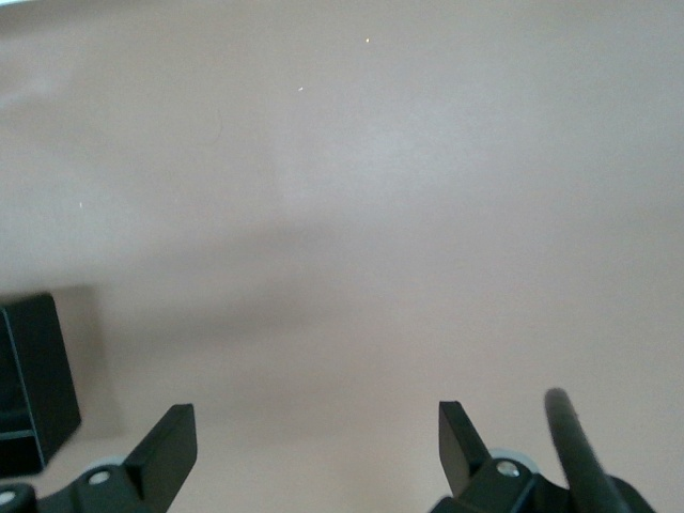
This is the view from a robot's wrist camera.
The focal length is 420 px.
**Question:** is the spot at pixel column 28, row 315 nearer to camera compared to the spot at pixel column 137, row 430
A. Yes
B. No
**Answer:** A

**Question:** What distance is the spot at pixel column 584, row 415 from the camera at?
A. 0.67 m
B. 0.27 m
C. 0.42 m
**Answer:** A

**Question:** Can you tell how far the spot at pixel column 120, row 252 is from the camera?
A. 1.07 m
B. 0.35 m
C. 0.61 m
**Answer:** C

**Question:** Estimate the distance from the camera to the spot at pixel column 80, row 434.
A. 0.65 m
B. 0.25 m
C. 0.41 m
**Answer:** A

